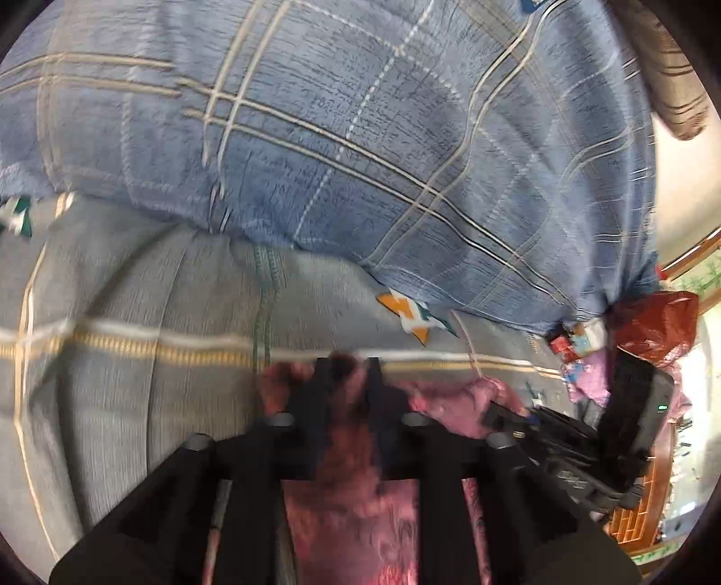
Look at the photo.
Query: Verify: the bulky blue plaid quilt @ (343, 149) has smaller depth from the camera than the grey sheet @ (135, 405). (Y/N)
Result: N
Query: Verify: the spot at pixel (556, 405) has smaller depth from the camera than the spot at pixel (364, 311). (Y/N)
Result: N
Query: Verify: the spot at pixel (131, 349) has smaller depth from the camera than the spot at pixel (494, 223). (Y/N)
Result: Y
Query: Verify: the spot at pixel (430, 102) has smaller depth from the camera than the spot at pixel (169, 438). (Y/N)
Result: N
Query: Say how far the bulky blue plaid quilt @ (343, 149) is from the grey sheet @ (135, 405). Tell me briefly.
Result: Straight line: 18.6 cm.
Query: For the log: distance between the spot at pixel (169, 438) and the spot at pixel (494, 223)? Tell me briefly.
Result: ~28.3 cm
